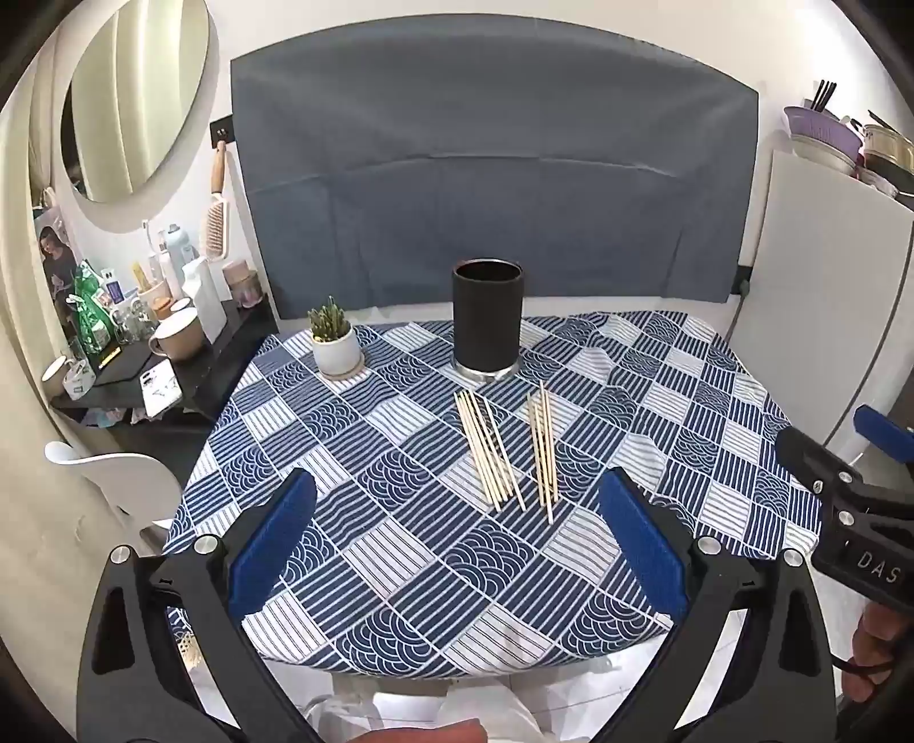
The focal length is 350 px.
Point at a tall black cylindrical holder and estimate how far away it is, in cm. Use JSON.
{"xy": [486, 284], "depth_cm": 45.8}
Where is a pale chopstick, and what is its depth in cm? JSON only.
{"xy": [471, 432], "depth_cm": 45.9}
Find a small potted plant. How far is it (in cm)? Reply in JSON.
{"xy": [337, 354], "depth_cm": 52.9}
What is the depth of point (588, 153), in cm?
54.6
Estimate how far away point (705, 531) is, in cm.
31.0
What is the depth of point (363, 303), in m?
0.733
